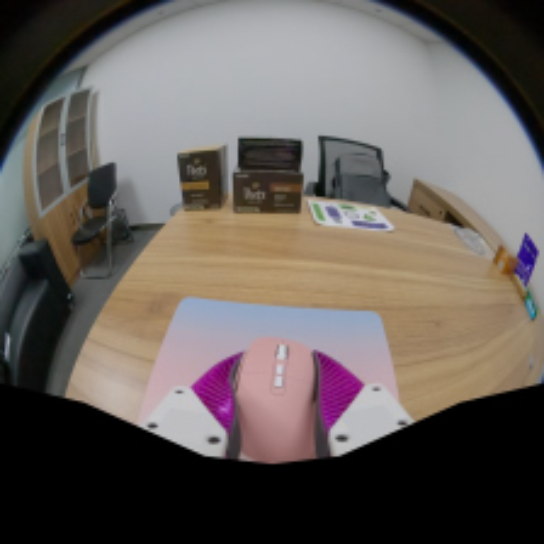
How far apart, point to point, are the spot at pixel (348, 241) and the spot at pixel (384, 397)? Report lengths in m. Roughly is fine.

That's roughly 0.35 m.

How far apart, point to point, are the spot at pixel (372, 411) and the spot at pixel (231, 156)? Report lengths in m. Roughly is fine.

That's roughly 1.70 m.

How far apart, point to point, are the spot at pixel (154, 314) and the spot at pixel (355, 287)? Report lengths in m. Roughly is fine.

That's roughly 0.28 m.

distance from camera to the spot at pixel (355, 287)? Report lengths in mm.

About 294 mm.

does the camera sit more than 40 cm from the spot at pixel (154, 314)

No.

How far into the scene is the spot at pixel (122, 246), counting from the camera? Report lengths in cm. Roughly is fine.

It's roughly 168 cm from the lens.

